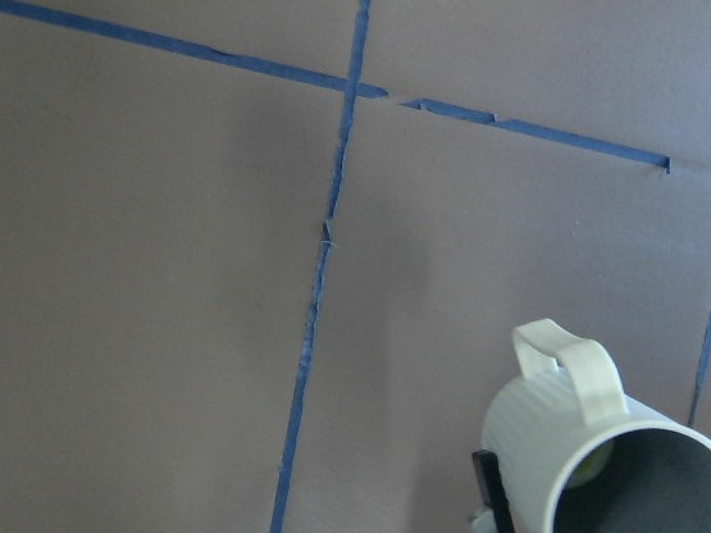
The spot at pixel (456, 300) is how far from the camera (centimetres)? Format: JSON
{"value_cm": 51.1}
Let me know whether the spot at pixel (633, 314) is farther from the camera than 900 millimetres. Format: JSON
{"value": false}
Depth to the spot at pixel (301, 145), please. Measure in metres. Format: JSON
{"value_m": 0.464}
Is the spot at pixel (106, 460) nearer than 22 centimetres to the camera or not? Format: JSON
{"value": false}
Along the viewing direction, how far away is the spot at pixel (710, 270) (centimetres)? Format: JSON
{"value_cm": 57.3}
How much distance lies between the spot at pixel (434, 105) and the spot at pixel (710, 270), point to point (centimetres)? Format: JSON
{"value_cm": 31.8}
